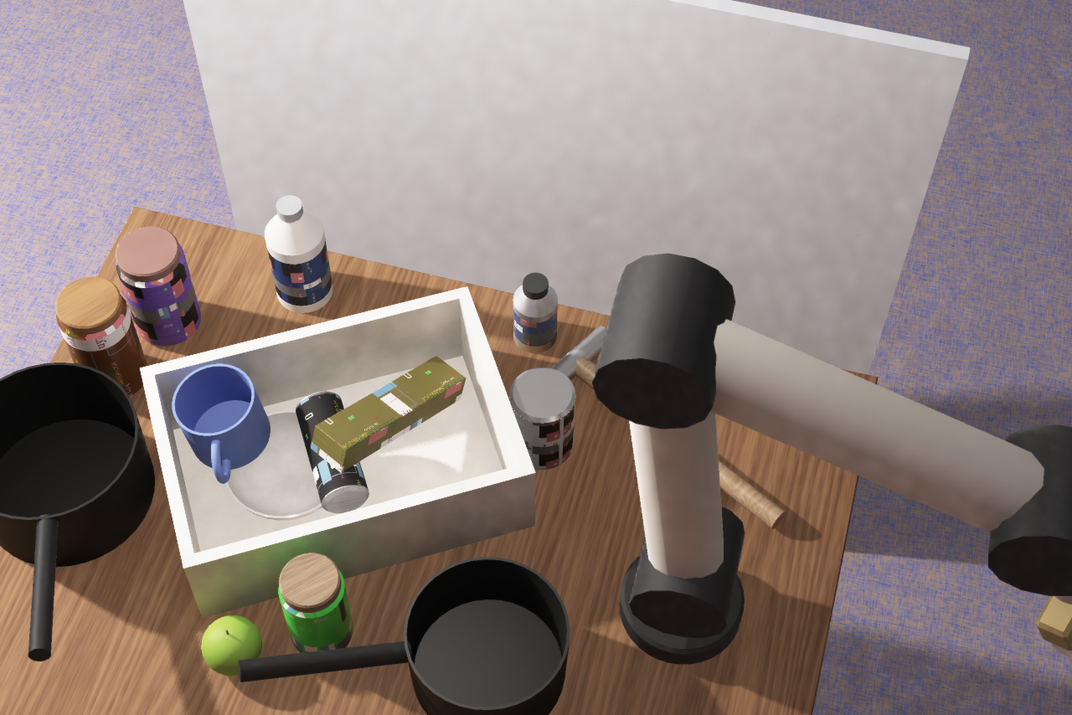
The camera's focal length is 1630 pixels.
Question: For this image, determine the depth of the bottle at (298, 257). Report lengths in m. No need to be exact.
Answer: approx. 1.9 metres

Question: Out of the spot at pixel (668, 353) and the spot at pixel (2, 671), which is closer in?
Answer: the spot at pixel (668, 353)

Question: The mug at (218, 411) or the spot at pixel (1012, 532), farther from camera?
Answer: the mug at (218, 411)

Question: Give me the range from the camera to the pot at (463, 643). Report lengths in m. No need to be exact.
Answer: approx. 1.8 metres

Question: From the mug at (218, 411), how far is the pot at (463, 643) (m)? No need to be exact.
Answer: approx. 0.4 metres

Question: depth from camera for the spot at pixel (468, 527)
Report lengths in m. No need to be exact.
Answer: approx. 1.8 metres

Question: i need the depth for the spot at pixel (638, 597)
Report lengths in m. No need to be exact.
Answer: approx. 1.7 metres

Question: In this picture, how far from the camera is the spot at pixel (717, 629) (m)? No need to be exact.
Answer: approx. 1.7 metres

